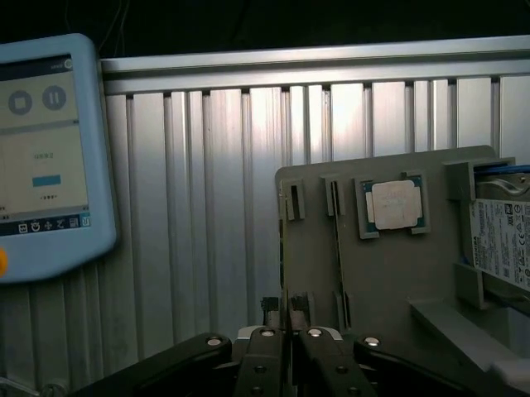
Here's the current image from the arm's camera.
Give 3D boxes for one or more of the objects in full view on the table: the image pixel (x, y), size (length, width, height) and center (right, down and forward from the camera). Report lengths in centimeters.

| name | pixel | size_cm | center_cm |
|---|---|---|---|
| gray plastic tray | [384, 271] | [19.6, 17.5, 3.0] | [11.4, 4.4, 30.2] |

